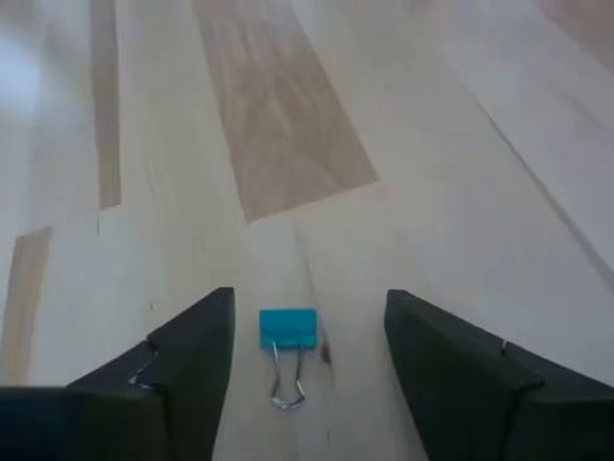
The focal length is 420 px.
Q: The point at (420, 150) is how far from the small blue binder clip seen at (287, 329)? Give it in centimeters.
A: 7.6
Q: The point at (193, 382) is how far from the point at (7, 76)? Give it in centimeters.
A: 22.9
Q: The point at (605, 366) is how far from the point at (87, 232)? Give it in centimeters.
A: 15.9
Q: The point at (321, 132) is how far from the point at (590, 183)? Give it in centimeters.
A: 8.5
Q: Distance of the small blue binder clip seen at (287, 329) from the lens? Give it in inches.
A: 4.4
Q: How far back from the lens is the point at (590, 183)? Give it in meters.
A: 0.129
